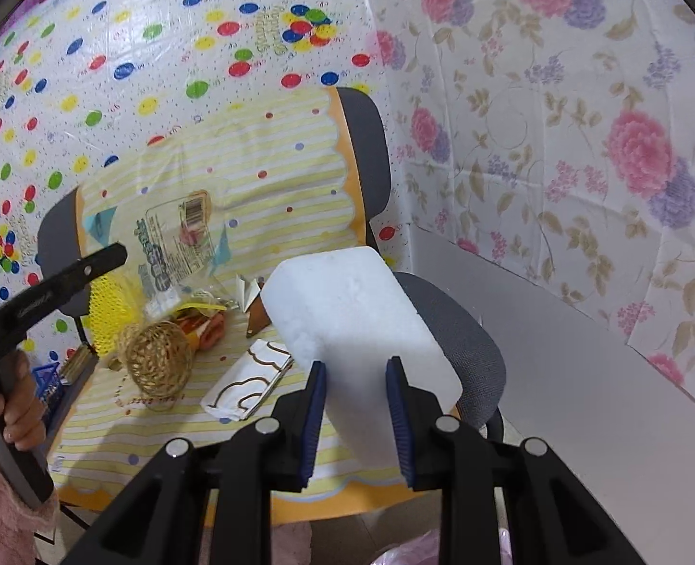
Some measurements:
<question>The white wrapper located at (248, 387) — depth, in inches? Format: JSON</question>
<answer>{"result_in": 11.7}</answer>
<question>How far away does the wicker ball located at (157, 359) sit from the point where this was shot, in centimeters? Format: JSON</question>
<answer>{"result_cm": 28.6}</answer>
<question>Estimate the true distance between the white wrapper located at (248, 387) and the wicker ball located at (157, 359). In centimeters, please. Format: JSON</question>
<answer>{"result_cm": 11.7}</answer>
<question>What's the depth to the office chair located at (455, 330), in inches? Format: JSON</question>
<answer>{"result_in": 12.7}</answer>
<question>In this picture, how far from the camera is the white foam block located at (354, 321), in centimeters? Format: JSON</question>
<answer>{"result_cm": 13.6}</answer>
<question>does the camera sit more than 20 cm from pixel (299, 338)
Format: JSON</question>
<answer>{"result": false}</answer>
